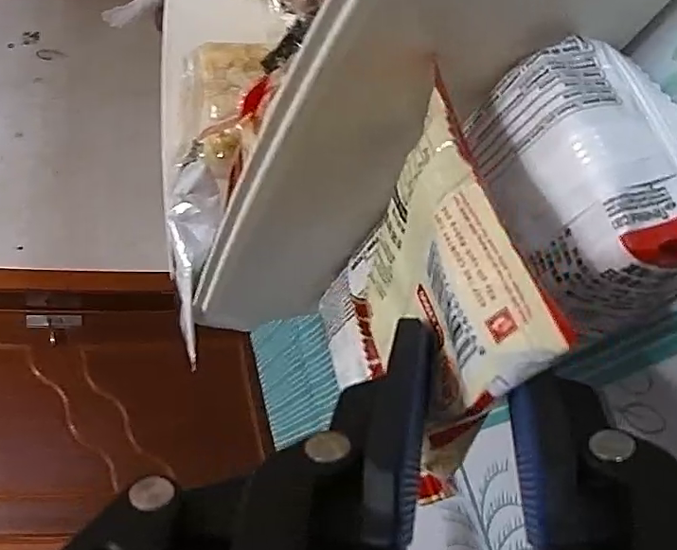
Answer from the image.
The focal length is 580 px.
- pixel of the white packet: 596,167
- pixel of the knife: not in the image
